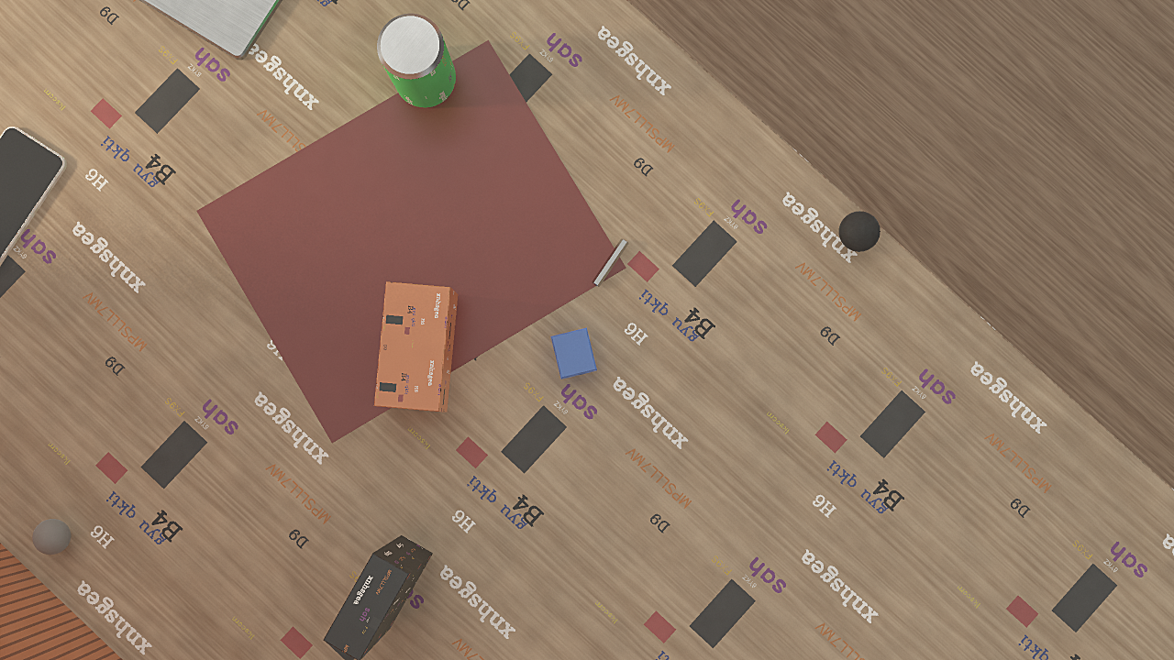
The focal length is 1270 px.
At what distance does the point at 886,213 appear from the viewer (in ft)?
6.77

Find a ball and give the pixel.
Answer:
[859, 231]

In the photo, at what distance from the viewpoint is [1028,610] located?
52.16 inches

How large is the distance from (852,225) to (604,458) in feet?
1.17

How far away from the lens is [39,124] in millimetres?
1360

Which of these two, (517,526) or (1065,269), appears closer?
(517,526)

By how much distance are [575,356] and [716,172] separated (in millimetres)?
250

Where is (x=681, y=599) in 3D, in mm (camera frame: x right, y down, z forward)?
(99, 281, 1325)

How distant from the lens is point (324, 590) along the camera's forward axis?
1325 mm

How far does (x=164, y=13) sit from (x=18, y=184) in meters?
0.24

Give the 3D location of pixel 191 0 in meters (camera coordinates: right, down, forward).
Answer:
(-0.424, -0.353, 1.358)

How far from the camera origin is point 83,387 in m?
1.34

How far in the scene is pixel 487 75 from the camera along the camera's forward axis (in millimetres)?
1364

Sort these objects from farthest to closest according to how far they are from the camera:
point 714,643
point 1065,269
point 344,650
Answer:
point 1065,269, point 714,643, point 344,650

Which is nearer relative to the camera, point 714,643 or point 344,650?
point 344,650

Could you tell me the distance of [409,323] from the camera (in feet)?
4.17

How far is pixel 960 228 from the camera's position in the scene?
2061 millimetres

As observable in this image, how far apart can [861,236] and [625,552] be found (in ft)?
1.35
